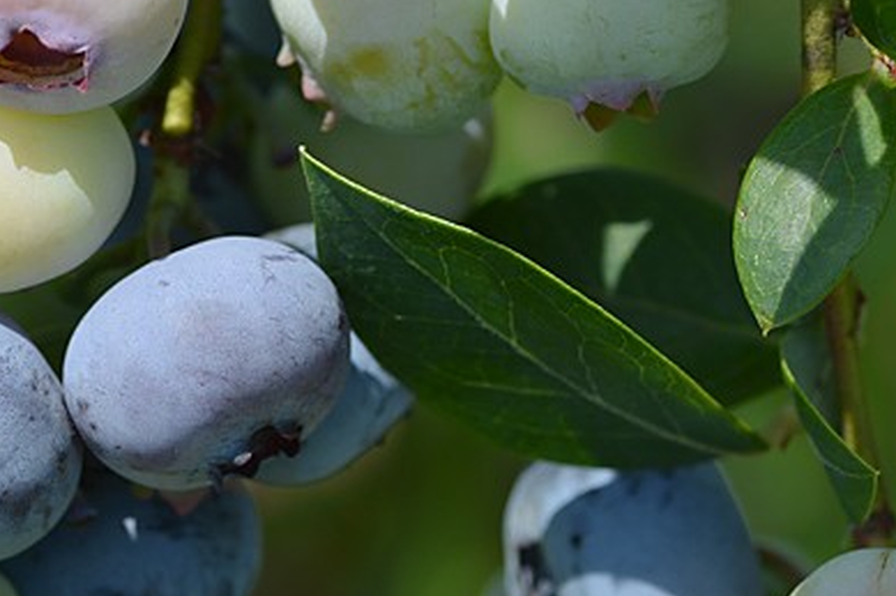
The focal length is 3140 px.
Tell me the width of the ripe blue blueberry @ (208, 362) in the real world.
A) 1.5 cm B) 2.8 cm C) 5.2 cm D) 9.7 cm
=> A
If I'm looking through this camera, how far away is the ripe blue blueberry @ (208, 362)?
A) 10.0 cm B) 15.9 cm
=> B
need distance the ripe blue blueberry @ (208, 362) to the green leaf @ (507, 339)
A) 6.6 cm B) 11.4 cm C) 3.9 cm D) 2.3 cm
=> D
